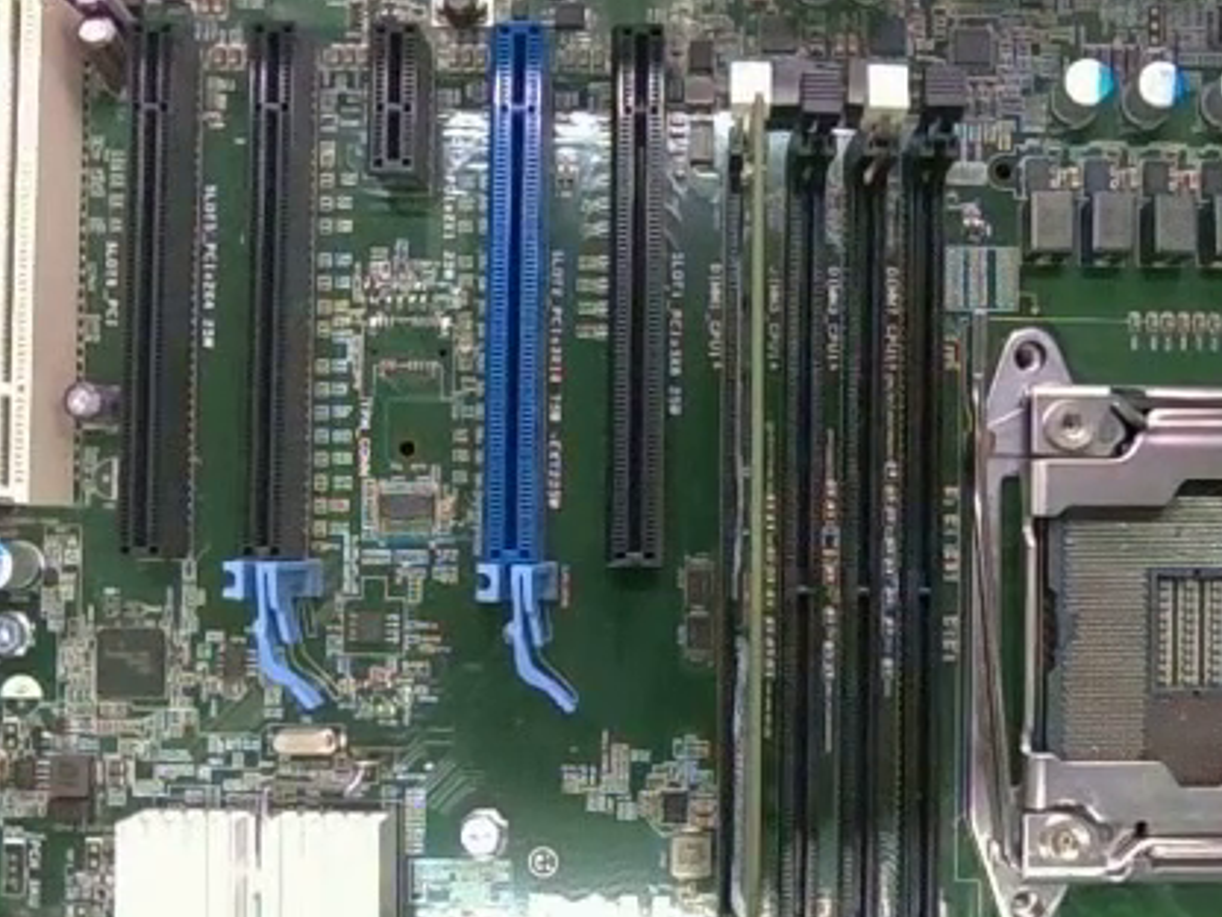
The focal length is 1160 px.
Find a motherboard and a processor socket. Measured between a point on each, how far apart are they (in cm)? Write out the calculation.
Motherboard: pixel (621, 386), depth: about 19.7 cm
Processor socket: pixel (1208, 621), depth: about 19.7 cm
Difference in the image plane: about 10.8 cm
Depth difference = 19.7 - 19.7 = 0.0 cm
Distance = sqrt(difference in the image plane^2 + depth difference^2) = sqrt(10.8^2 + 0.0^2) = 10.8 cm
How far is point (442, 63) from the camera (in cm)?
20.1
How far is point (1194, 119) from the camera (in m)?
0.201
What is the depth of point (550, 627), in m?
0.199
